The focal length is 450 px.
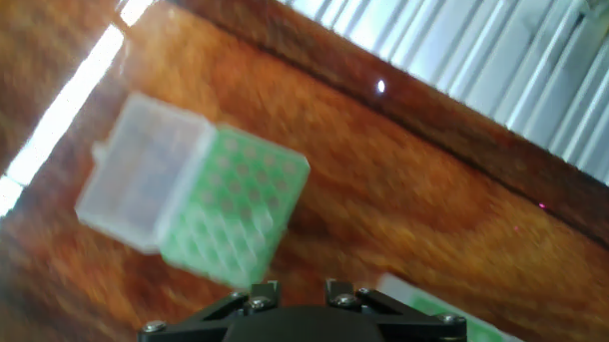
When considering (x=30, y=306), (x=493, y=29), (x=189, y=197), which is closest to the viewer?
(x=189, y=197)

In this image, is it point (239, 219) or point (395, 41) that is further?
point (395, 41)

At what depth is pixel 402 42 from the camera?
0.54m

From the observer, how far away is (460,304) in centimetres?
52.2

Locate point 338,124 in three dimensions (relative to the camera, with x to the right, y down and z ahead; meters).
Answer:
(0.041, -0.055, 0.528)

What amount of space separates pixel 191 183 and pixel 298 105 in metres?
0.19

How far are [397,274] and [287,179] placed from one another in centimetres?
21.3

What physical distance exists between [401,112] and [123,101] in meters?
0.32

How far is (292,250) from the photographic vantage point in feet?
1.70

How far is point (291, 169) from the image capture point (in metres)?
0.39

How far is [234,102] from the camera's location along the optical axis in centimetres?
52.4

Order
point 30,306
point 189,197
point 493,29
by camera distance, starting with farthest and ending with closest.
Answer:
point 493,29 → point 30,306 → point 189,197

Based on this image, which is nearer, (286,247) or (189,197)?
(189,197)

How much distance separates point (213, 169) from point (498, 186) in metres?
0.34

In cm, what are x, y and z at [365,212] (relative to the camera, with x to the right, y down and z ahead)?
(7.1, 4.9, 52.4)

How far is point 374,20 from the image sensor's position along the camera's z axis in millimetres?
540

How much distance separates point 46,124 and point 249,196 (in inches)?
11.26

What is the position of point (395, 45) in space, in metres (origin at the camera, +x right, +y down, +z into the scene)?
(0.110, -0.151, 0.539)

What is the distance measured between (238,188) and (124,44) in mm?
261

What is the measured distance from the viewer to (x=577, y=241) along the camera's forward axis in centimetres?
53.3

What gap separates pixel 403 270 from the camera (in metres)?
0.52

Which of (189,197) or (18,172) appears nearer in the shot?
(189,197)

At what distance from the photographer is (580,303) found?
528 millimetres
